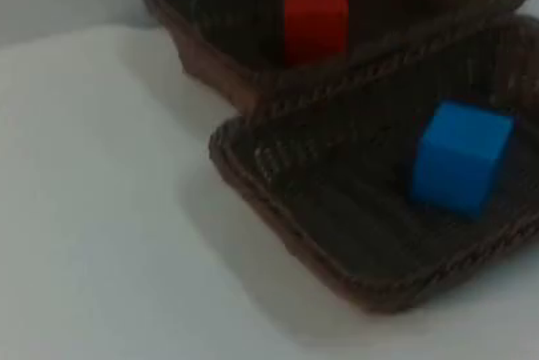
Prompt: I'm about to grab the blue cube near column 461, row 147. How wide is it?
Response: 5.0 centimetres

